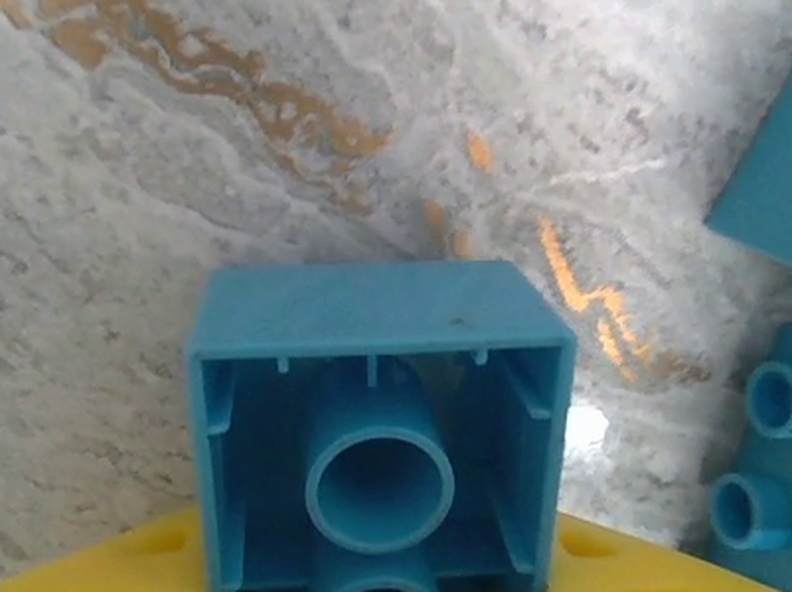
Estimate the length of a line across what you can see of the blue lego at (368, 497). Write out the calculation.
Physical size ≈ 3.0 cm
Edge pixels: (202, 497), (555, 497)
Size in the image = 555 − 202 = 353 px
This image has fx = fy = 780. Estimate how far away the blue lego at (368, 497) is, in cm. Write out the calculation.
Depth = focal length × physical size / size in the image = 780 × 3.0 / 353 = 6.6 cm
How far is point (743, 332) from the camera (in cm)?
10.1
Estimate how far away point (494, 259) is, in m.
0.090
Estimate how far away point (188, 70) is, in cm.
7.8
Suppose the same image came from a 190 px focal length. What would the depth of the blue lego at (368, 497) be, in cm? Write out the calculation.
Depth = focal length × physical size / size in the image = 190 × 3.0 / 353 = 1.6 cm
